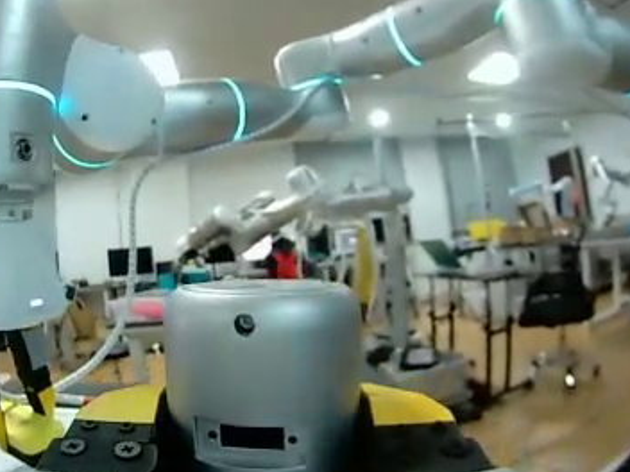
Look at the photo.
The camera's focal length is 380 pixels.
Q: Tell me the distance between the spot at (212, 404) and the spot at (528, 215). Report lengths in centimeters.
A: 421.3 cm
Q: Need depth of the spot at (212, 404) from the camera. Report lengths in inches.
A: 3.0 in
